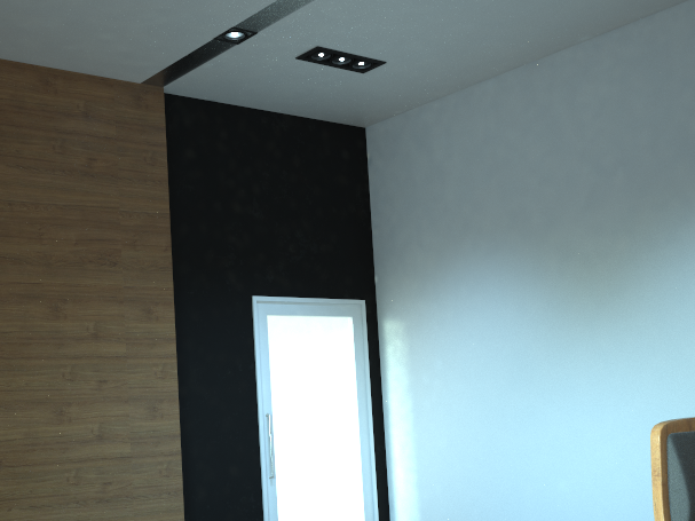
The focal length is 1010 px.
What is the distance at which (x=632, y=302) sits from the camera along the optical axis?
277 inches

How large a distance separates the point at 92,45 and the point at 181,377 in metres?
2.46

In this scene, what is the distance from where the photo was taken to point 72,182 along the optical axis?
23.3ft

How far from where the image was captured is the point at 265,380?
26.3 feet

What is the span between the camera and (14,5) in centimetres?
608

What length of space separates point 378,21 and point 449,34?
1.97 feet

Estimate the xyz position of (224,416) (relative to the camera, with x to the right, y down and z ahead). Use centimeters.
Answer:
(-94, 120, 772)

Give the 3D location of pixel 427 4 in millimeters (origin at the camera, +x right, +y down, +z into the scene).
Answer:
(495, -1600, 6583)

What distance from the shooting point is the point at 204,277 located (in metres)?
7.81

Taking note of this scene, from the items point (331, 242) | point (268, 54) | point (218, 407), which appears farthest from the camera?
point (331, 242)

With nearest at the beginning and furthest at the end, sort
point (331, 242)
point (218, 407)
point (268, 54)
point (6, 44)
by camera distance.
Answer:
point (6, 44) < point (268, 54) < point (218, 407) < point (331, 242)

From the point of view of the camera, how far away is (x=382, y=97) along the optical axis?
330 inches

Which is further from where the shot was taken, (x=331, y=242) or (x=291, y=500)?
(x=331, y=242)

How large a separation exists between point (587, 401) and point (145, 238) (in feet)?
11.1

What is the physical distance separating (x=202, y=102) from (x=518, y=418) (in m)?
3.46

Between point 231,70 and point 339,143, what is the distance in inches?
67.1

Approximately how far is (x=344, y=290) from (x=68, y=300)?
263 cm

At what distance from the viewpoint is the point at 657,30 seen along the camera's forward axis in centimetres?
704

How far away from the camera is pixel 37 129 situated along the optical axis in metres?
6.98

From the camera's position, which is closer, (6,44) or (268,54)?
(6,44)

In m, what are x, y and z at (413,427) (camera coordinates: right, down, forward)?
(0.56, 1.41, 8.51)

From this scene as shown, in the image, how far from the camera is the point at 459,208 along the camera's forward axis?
8.28m
